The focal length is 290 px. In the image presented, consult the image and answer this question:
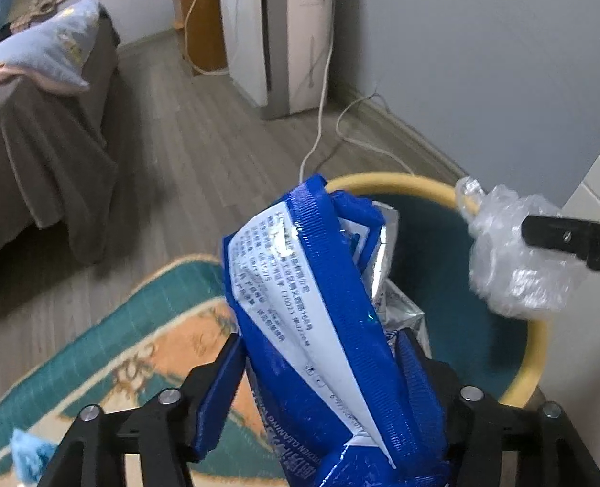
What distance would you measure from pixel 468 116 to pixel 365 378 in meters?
0.63

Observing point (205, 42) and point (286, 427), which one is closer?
point (286, 427)

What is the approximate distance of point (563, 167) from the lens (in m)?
0.35

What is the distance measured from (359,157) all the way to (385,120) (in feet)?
0.50

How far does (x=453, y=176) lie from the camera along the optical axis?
0.62 metres

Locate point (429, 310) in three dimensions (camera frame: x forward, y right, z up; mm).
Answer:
(380, 182, -94)

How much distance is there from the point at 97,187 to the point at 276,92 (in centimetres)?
55.8

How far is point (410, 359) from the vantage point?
3.53 inches

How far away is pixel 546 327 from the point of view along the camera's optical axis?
178 mm

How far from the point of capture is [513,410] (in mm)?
58

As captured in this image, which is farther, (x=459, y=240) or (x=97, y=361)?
(x=459, y=240)

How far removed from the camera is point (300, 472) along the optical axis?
93 mm

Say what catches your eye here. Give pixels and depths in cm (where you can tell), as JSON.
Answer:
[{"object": "crumpled blue scrap", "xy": [28, 455]}, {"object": "patterned rug", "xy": [131, 330], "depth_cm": 21.5}, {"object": "blue packet", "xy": [312, 283], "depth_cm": 10.1}]

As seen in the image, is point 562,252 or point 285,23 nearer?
point 562,252

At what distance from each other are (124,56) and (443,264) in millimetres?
2806

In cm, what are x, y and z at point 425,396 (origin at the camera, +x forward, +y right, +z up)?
(7.3, 3.7, -4.5)

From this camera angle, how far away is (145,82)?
1.23 m

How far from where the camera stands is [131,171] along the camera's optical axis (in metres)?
0.74
